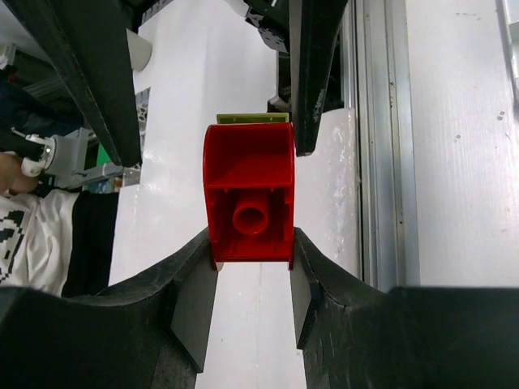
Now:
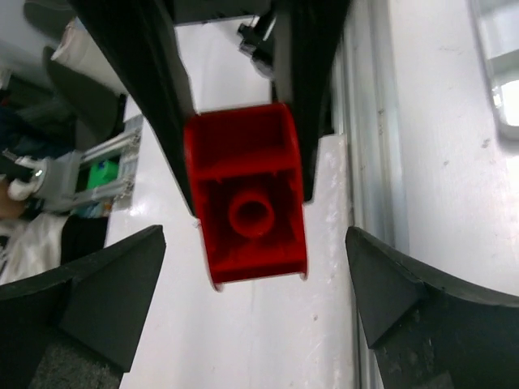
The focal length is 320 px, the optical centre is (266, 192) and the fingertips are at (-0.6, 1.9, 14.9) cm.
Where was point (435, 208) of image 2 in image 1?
[445, 182]
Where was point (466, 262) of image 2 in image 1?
[477, 237]
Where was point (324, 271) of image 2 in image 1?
[332, 246]
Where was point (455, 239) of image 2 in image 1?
[465, 214]
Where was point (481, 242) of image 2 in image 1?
[492, 217]
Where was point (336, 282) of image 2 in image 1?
[343, 256]
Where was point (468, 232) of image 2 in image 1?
[480, 207]
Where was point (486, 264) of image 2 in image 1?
[497, 239]
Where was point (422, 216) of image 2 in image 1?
[432, 191]
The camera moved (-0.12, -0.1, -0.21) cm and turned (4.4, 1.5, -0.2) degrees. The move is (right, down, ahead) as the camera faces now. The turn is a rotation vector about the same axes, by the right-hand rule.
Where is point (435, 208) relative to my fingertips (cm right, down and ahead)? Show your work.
Same point in image 1: (445, 182)
Lens distortion: small
With the camera's turn undone = (445, 182) rotated by (-4.4, -1.5, 0.2) degrees = (434, 207)
Disparity in x = 434 − 435 = -1 px, too small to triangulate
Depth by eye ≈ 34.0 cm
Right of the camera ≈ 18.1 cm
Down from the camera ≈ 1.8 cm
Offset = (right, down, depth) − fingertips = (18.1, 1.8, 34.0) − (-0.6, 1.9, 14.9) = (18.7, -0.1, 19.1) cm
Between the fingers? no
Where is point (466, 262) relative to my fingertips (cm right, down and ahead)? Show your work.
Same point in image 1: (477, 237)
Lens distortion: small
With the camera's turn undone = (477, 237) rotated by (-4.4, -1.5, 0.2) degrees = (468, 262)
Disparity in x = 468 − 466 = 2 px, too small to triangulate
Depth by eye ≈ 31.1 cm
Right of the camera ≈ 19.8 cm
Down from the camera ≈ 6.9 cm
Offset = (right, down, depth) − fingertips = (19.8, 6.9, 31.1) − (-0.6, 1.9, 14.9) = (20.4, 5.0, 16.2) cm
Between the fingers? no
